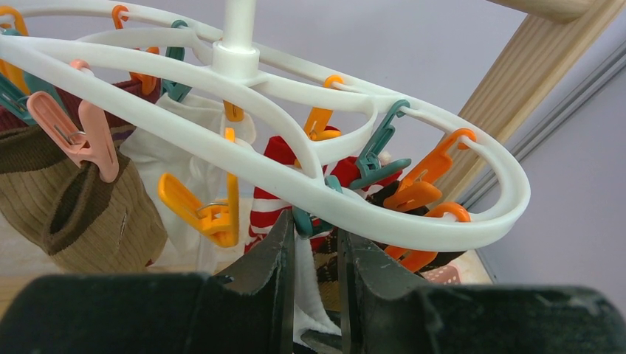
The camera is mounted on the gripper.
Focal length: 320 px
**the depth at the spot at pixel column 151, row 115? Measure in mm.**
126 millimetres, roughly.

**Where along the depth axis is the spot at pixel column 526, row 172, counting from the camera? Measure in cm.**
Roughly 78.8 centimetres from the viewpoint.

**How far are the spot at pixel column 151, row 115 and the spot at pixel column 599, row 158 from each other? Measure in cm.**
Around 82.8 centimetres, point to point.

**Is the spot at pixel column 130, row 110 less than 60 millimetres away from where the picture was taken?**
no

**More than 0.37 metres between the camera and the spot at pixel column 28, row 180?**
no

